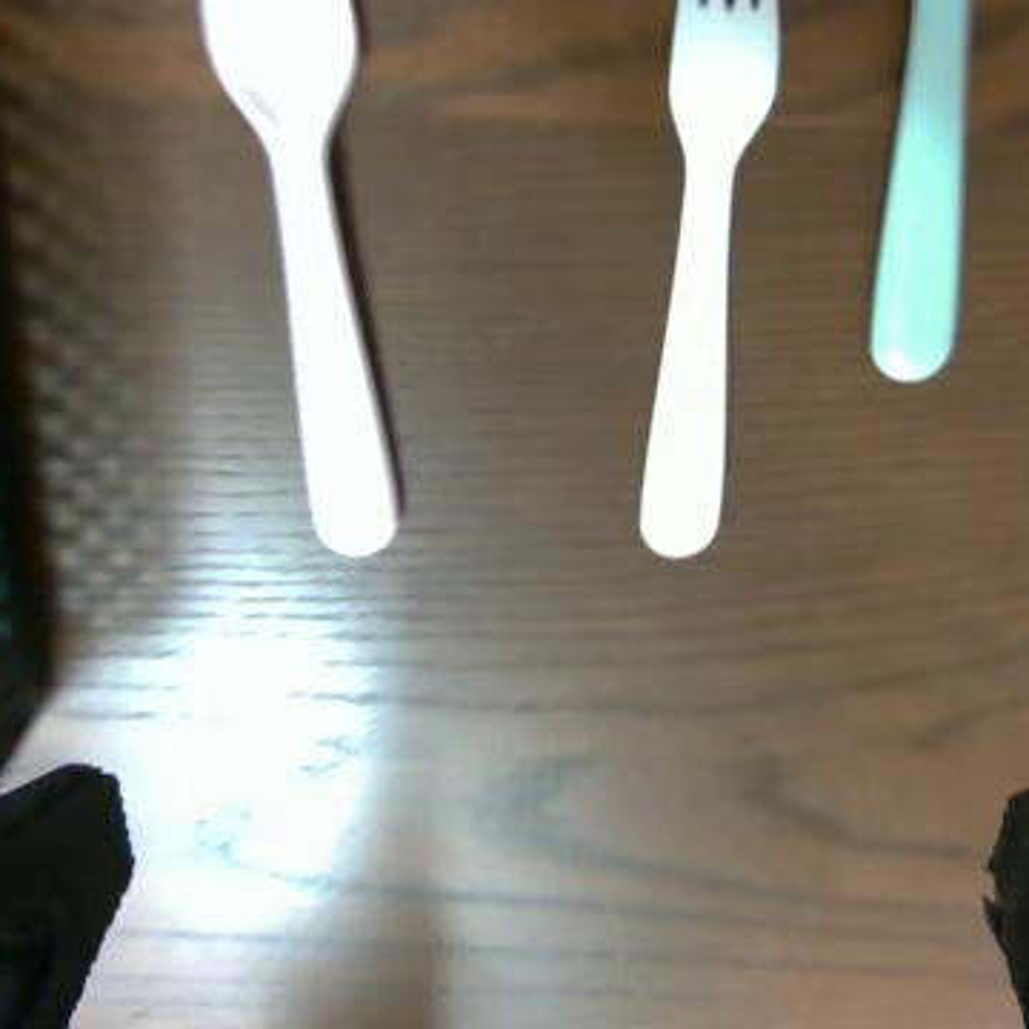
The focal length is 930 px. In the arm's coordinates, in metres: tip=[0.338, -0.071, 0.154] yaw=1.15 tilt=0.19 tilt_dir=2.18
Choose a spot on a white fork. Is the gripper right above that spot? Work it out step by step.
White fork: pixel (727, 52)
Going straight down, the gripper lands at: (496, 477)
Offset right in the picture ≈ 0.056 m
Offset up in the picture ≈ 0.106 m
Picture right, in the arm's axes = (cos(yaw), sin(yaw)) = (cos(1.15), sin(1.15)) = (0.408, 0.913)
Picture up, in the arm's axes = (-sin(yaw), cos(yaw)) = (-0.913, 0.408)
Move = offset right * picture right + offset up * picture up = 0.056 * (0.408, 0.913) + 0.106 * (-0.913, 0.408) = (-0.074, 0.094) m
New position = tip + move = (0.338, -0.071) + (-0.074, 0.094) = (0.264, 0.023) m
Distance to move = sqrt((-0.074)^2 + 0.094^2) = 0.120 m
Lined up (within 0.02 m)? 0.120 >= 0.02, so no
